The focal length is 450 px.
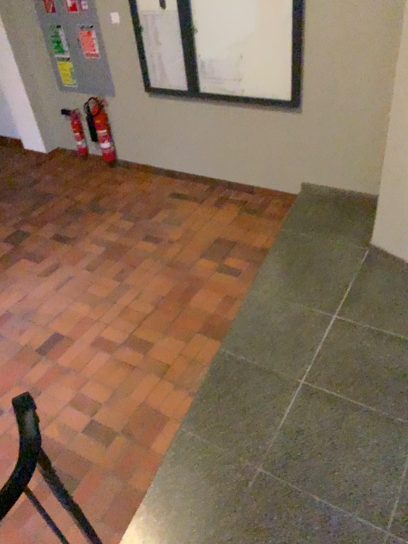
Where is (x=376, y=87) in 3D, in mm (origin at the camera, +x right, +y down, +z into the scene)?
(1227, -1270, 3221)

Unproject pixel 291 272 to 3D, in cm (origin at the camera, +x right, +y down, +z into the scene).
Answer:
(61, 4, 315)

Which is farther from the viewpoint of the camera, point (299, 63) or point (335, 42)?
point (299, 63)

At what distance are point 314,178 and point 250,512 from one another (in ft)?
9.12

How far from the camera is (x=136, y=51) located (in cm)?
408

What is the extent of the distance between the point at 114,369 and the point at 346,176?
2.41 meters

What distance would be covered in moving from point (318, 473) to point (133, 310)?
169cm

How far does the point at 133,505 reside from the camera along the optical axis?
2.14 m

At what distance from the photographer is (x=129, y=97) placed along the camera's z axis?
447cm

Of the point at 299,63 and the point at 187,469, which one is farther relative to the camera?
the point at 299,63

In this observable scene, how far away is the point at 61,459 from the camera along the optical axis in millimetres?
2383

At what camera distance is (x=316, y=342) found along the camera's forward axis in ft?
8.68

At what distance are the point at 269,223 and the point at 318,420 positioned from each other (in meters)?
2.05

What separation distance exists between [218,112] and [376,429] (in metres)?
2.89

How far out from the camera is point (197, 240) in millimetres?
3840

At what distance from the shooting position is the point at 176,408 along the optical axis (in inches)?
102

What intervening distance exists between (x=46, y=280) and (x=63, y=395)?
1.18 meters

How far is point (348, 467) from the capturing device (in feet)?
6.78

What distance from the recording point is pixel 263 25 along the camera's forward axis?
11.0 feet

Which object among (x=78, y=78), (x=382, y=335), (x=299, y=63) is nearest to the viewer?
(x=382, y=335)

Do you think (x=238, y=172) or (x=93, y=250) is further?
(x=238, y=172)

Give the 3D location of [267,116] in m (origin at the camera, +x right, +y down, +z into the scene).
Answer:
(0.54, -1.24, 3.79)

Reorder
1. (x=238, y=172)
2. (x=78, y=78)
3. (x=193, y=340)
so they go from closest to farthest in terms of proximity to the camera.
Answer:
(x=193, y=340)
(x=238, y=172)
(x=78, y=78)
